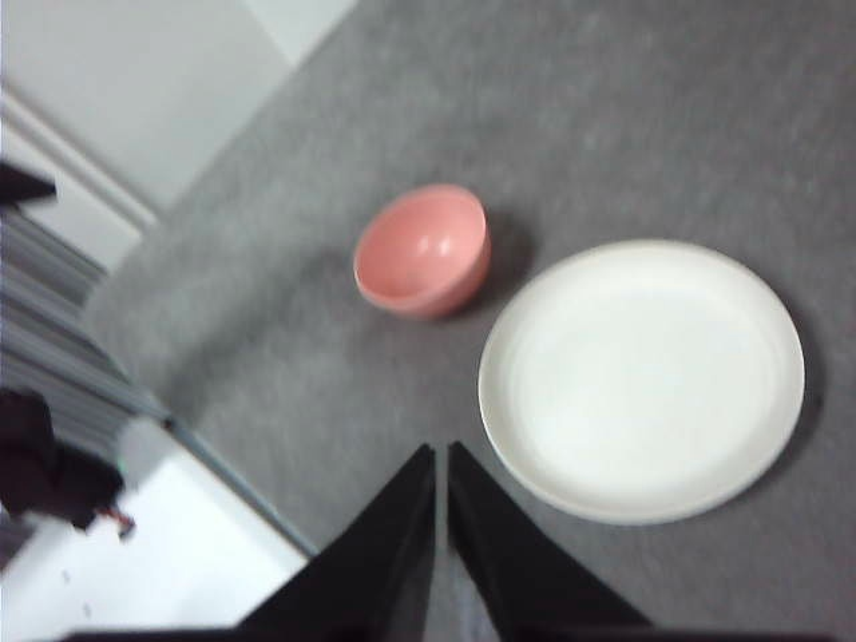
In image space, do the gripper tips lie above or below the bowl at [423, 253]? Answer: Below
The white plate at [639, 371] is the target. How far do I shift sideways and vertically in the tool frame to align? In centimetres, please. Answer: Right: 14 centimetres / down: 11 centimetres
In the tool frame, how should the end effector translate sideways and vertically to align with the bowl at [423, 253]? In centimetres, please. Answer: Left: 1 centimetre / down: 7 centimetres
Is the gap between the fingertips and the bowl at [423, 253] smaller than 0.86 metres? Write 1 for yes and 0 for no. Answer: 1
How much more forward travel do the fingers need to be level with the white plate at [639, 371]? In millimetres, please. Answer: Approx. 265 millimetres
